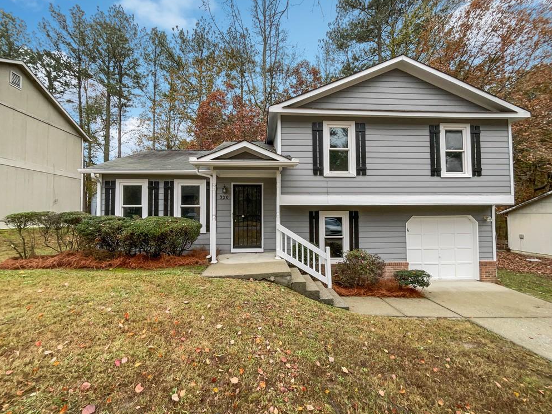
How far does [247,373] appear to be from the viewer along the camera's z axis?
2505 mm

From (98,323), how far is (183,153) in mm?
8018

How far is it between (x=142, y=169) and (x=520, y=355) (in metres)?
9.36

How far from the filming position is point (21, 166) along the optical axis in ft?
34.1

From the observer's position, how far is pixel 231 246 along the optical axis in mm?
7352

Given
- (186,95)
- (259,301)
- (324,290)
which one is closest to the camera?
(259,301)

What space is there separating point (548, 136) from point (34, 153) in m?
23.7

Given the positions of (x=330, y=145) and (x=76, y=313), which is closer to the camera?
(x=76, y=313)

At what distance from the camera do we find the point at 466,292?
20.8 ft

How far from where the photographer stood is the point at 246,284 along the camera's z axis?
4.56 m

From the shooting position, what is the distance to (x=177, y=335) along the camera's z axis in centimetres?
292

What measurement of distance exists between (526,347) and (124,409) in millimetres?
5461

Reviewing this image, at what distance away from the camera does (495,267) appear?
746 centimetres

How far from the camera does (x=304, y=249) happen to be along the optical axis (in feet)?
20.9

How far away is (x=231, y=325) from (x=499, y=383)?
3307 mm

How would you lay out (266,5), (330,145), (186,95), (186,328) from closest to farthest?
(186,328), (330,145), (266,5), (186,95)

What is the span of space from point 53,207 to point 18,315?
1248cm

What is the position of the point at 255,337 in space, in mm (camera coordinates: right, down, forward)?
(-272, 1724, 3060)

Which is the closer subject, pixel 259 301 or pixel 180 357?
pixel 180 357

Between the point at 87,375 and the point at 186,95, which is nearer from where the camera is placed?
the point at 87,375

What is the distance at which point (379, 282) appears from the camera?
21.8 ft

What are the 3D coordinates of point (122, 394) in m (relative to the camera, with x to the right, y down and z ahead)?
(-1.42, 1.73, 2.13)

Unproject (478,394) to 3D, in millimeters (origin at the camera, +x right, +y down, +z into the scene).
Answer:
(2209, 2053, 2570)
